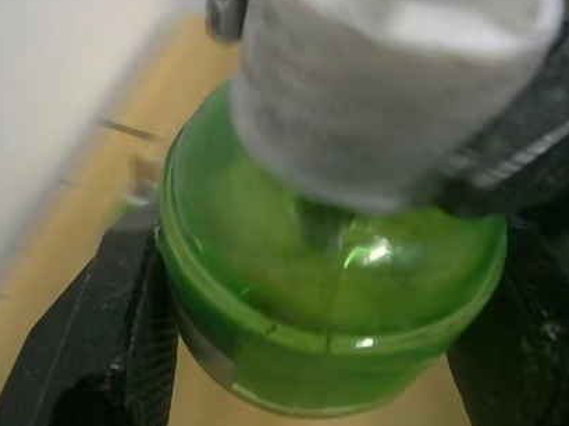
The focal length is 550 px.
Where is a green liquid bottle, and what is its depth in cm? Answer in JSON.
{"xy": [317, 306], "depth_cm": 5.7}
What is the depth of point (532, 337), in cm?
6.0
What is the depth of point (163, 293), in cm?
7.1
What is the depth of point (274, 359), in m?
0.062
